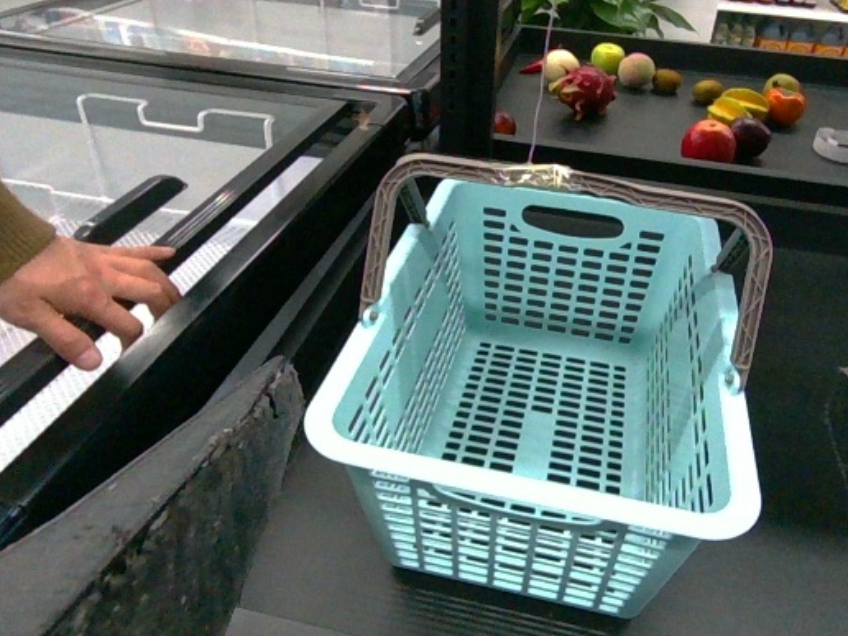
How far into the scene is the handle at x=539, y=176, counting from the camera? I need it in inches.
18.3 inches
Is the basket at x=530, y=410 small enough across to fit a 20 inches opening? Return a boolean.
true
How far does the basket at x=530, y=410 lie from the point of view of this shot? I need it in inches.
27.4 inches
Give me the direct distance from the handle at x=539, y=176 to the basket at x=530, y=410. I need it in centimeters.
31.7 centimeters
